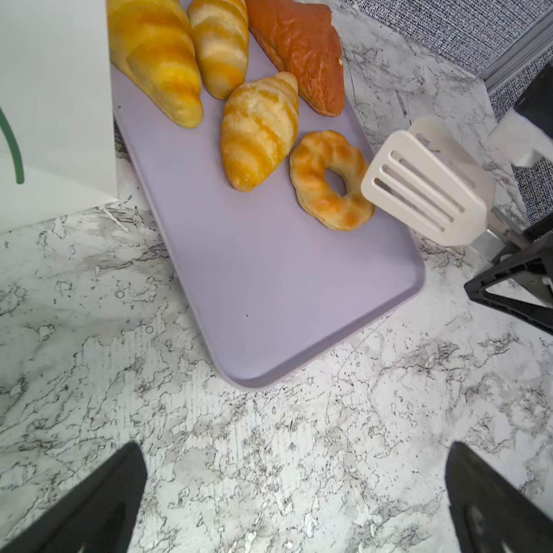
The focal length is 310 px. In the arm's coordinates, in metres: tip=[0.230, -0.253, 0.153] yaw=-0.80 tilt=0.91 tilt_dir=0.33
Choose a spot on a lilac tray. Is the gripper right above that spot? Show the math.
Lilac tray: at (268, 287)
Where the gripper would land: (187, 426)
Offset right in the picture: about 0.059 m
Offset up in the picture: about 0.103 m
Picture right, in the arm's axes = (cos(yaw), sin(yaw)) = (cos(-0.80), sin(-0.80)) = (0.697, -0.717)
Picture up, in the arm's axes = (-sin(yaw), cos(yaw)) = (0.717, 0.697)
Move = offset right * picture right + offset up * picture up = 0.059 * (0.697, -0.717) + 0.103 * (0.717, 0.697) = (0.115, 0.029) m
New position = tip + move = (0.230, -0.253) + (0.115, 0.029) = (0.345, -0.224) m
Length of the move = sqrt(0.115^2 + 0.029^2) = 0.119 m
Lined up (within 0.02 m)? 0.119 >= 0.02, so no
